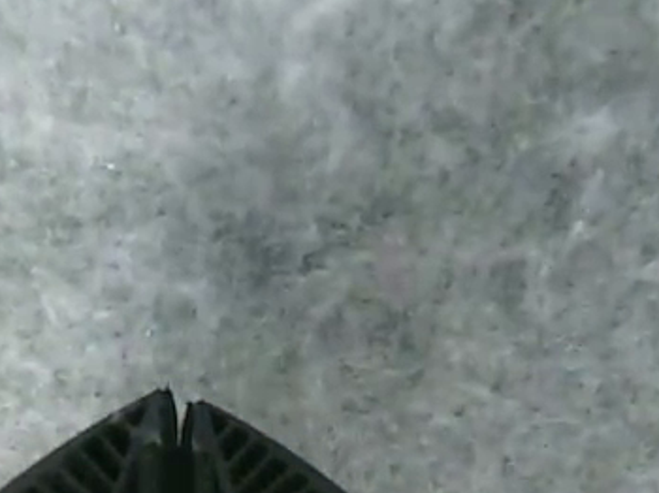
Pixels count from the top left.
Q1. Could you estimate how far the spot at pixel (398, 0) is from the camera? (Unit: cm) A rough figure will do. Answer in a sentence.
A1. The distance between the lens and the spot at pixel (398, 0) is 13 cm.

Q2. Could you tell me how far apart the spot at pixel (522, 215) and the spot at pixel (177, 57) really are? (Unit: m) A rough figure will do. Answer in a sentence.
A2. The real-world distance between the spot at pixel (522, 215) and the spot at pixel (177, 57) is approximately 0.06 m.

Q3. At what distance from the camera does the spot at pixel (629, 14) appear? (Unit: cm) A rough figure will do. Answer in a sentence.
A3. The range from the camera to the spot at pixel (629, 14) is 13 cm.

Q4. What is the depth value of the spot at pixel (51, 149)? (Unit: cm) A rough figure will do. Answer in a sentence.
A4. The estimated depth of the spot at pixel (51, 149) from the camera is 13 cm.

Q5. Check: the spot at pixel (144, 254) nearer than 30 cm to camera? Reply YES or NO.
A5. YES

